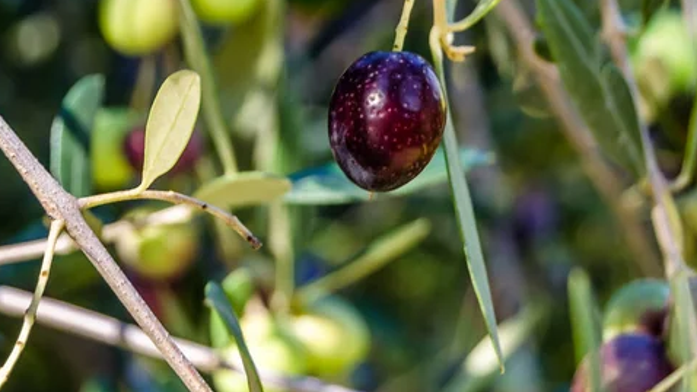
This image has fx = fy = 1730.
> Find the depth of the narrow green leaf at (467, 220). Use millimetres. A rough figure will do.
242
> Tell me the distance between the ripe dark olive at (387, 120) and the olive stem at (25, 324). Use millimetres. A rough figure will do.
57
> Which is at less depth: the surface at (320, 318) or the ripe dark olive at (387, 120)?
ripe dark olive at (387, 120)
